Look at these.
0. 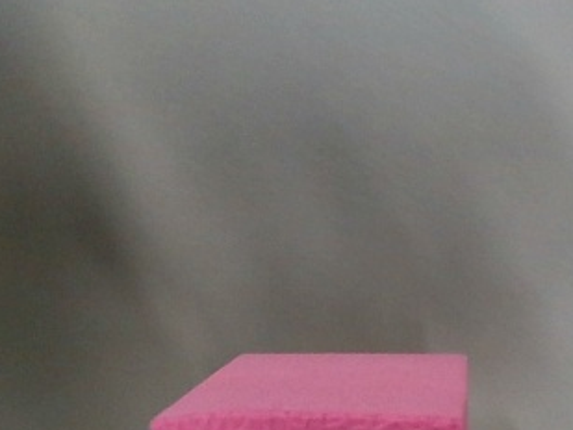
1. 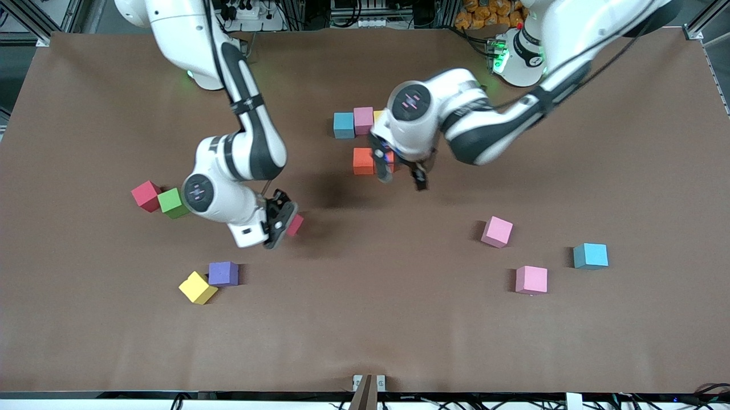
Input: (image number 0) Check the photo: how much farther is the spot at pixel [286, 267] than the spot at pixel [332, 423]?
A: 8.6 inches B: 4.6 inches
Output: B
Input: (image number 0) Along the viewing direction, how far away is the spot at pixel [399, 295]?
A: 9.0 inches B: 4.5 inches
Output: A
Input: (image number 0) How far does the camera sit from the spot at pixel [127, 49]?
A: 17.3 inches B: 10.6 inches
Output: B
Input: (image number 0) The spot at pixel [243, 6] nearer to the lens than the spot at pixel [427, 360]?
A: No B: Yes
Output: A
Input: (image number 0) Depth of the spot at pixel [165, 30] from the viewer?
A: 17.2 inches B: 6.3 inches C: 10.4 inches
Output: C
